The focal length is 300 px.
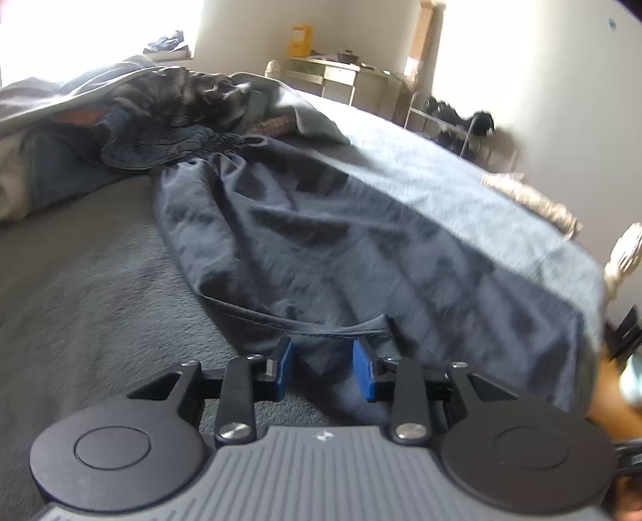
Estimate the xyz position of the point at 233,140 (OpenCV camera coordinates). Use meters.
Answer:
(-0.120, -0.180, 0.362)

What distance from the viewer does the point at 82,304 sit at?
0.174 metres

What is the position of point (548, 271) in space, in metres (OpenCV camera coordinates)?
(0.318, -0.003, 0.333)

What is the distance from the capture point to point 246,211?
0.860 feet

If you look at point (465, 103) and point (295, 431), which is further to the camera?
point (465, 103)

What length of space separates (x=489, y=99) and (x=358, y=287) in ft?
5.754

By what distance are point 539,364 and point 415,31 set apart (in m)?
2.115

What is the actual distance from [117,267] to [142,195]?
0.447ft

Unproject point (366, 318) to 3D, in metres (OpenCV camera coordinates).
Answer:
(0.031, 0.032, 0.209)

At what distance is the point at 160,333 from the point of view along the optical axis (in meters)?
0.176

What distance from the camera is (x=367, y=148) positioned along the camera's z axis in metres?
0.556

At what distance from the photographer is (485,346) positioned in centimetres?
20.7

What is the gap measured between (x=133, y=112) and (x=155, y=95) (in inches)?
2.18

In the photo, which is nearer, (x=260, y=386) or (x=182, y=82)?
(x=260, y=386)

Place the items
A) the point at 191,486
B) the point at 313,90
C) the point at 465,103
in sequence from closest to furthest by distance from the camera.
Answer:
1. the point at 191,486
2. the point at 465,103
3. the point at 313,90

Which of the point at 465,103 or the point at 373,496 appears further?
the point at 465,103

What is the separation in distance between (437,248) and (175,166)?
0.968ft

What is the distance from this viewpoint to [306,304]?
0.664 feet

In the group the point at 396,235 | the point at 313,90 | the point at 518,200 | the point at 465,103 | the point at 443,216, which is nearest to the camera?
the point at 396,235

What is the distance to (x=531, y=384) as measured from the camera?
18.2 cm

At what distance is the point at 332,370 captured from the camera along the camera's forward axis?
0.167 meters

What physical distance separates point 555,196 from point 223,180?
1671mm

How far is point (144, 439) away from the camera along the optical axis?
0.054m
